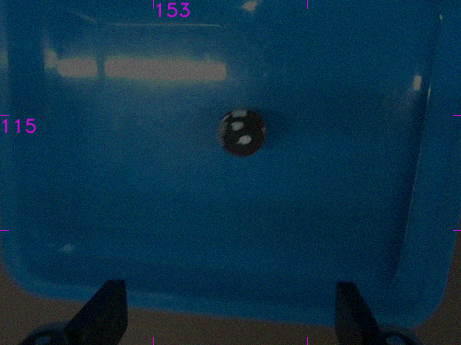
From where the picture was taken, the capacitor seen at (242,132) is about 0.23 m away.
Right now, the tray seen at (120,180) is 0.16 m from the gripper tips.
